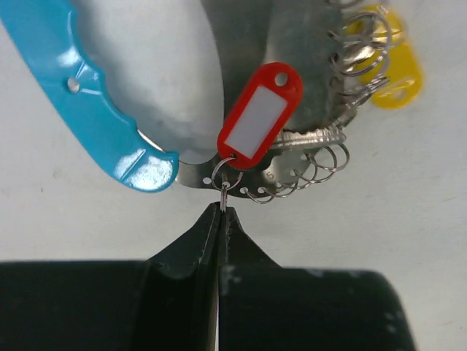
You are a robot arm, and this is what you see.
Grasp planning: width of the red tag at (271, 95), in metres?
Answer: 0.022 metres.
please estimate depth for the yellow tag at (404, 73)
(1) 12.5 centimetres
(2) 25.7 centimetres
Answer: 1
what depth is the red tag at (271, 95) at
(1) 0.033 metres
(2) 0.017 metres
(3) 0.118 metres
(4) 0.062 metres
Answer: 3
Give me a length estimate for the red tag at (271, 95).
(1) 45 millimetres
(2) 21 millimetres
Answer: 1
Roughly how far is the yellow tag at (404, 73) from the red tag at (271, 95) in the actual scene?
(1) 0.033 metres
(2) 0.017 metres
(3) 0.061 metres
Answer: 3
